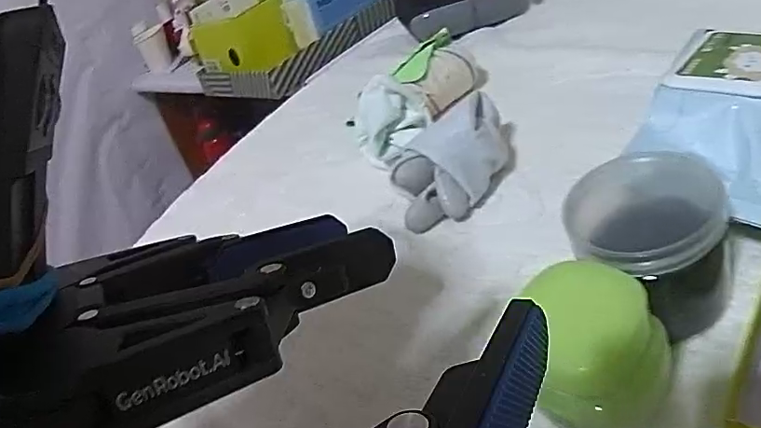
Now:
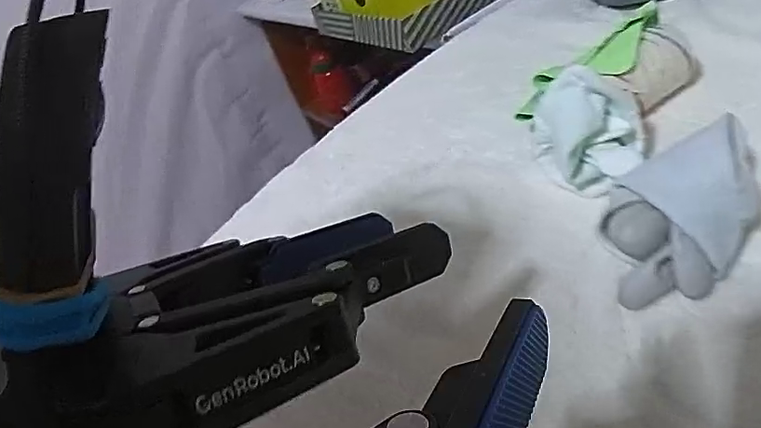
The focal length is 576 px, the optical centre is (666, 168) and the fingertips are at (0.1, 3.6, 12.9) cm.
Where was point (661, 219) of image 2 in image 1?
[427, 163]
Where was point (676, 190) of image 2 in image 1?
[436, 142]
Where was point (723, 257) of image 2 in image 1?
[474, 187]
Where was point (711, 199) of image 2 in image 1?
[456, 141]
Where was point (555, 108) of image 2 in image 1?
[366, 109]
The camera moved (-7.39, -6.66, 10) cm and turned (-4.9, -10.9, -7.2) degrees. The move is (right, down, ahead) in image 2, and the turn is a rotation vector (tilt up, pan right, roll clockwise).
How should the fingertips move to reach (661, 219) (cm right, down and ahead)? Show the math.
Match in image 1: (427, 163)
Lens distortion: small
Corrected for the turn = (427, 163) rotated by (4.9, 10.9, 7.2) degrees = (551, 93)
Parallax in y = 93 − 219 = -126 px
Pixels from centre = 93 − 168 = -75 px
Depth = (focal length × move down − pixels from centre × move ahead) / parallax = (576 × (-6.66) − (-75) × 10) / (-126) = (-3836.16 − (-750)) / (-126) = -3086.16 / (-126) = 24.5 cm
Right of the camera = (x − centre x) × depth / focal length = (661 − 666) × 24.5 / 576 = -0.2 cm
Down from the camera = (y − centre y) × depth / focal length = (219 − 168) × 24.5 / 576 = 2.2 cm
From the fingertips = (right, down, depth) − fingertips = (-0.2, 2.2, 24.5) − (0.1, 3.6, 12.9) = (-0.3, -1.4, 11.6) cm
Between the fingers? no
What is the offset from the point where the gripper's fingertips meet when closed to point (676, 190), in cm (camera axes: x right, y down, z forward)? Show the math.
Match in image 1: (436, 142)
Lens distortion: too large to triangulate
Depth by eye ≈ 24.3 cm
Right of the camera = (x − centre x) × depth / focal length = (676 − 666) × 24.3 / 576 = 0.4 cm
Down from the camera = (y − centre y) × depth / focal length = (190 − 168) × 24.3 / 576 = 0.9 cm
From the fingertips = (right, down, depth) − fingertips = (0.4, 0.9, 24.3) − (0.1, 3.6, 12.9) = (0.3, -2.7, 11.4) cm
Between the fingers? no
